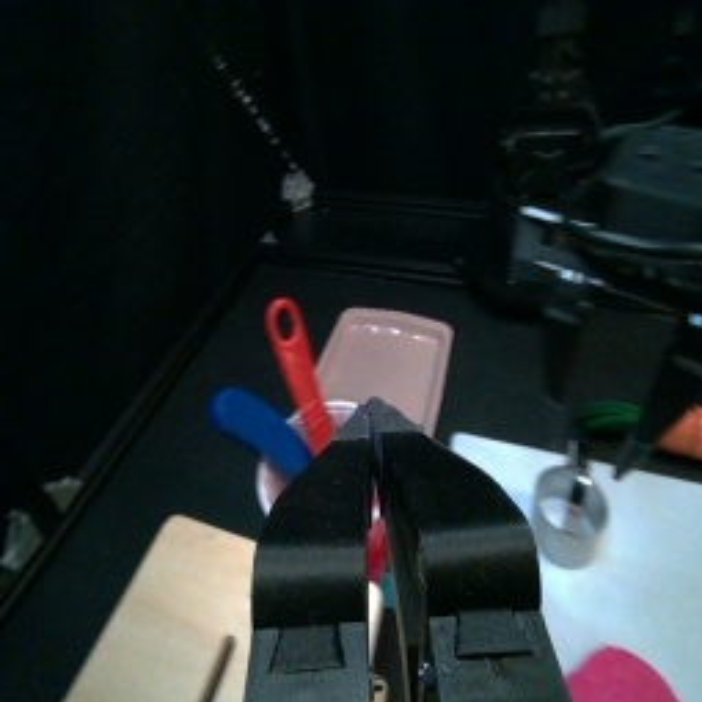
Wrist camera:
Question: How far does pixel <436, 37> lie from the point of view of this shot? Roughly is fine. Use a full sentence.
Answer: By my estimate, pixel <436, 37> is 0.65 m from the camera.

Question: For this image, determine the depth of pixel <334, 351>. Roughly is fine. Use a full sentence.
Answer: The distance from the camera to pixel <334, 351> is 0.53 m.

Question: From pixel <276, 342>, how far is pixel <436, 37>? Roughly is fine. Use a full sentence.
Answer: Pixel <276, 342> and pixel <436, 37> are 0.53 m apart.

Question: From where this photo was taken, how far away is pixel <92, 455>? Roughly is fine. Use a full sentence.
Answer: Pixel <92, 455> sits 0.47 m from the camera.

